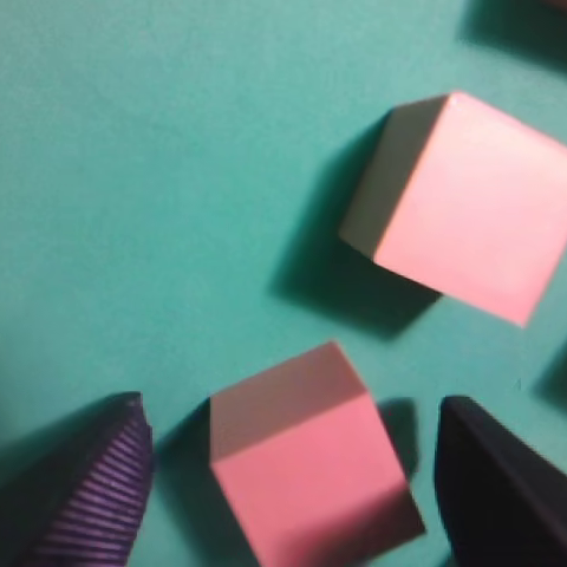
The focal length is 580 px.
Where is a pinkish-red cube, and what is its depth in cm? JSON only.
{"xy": [311, 473], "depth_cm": 10.2}
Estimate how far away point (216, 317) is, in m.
0.124
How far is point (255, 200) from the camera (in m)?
0.121
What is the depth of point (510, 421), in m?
0.139
